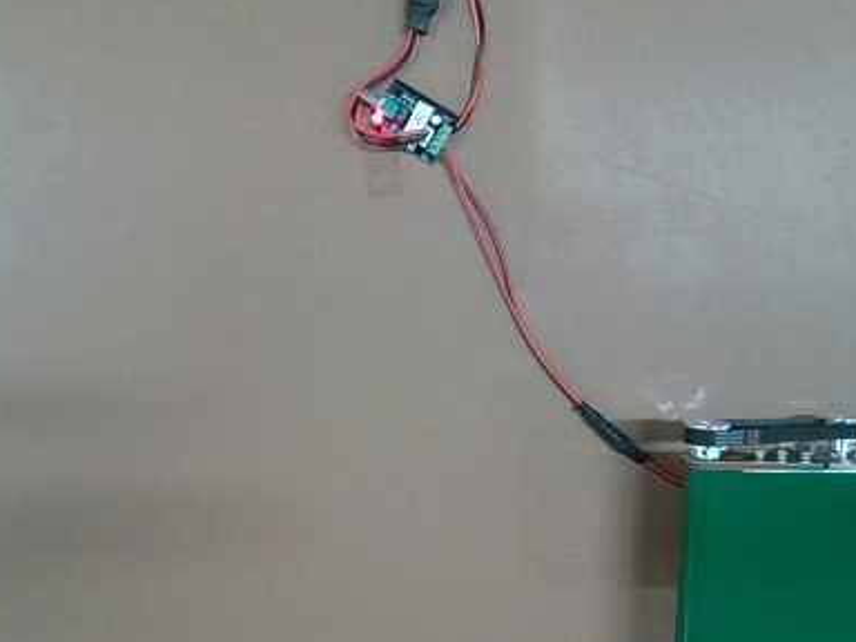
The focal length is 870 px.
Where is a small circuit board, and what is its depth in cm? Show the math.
Position in the image: (404, 112)
Opposite edges: (378, 100), (447, 141)
Span in the image = sqrt((447 - 378)^2 + (141 - 100)^2) = 80 px
Real span: about 5.1 cm
Depth = focal length * real span / span in the image = 870 * 5.1 / 80 = 55.5 cm
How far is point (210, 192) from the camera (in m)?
0.57
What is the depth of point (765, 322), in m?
0.58
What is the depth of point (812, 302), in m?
0.58
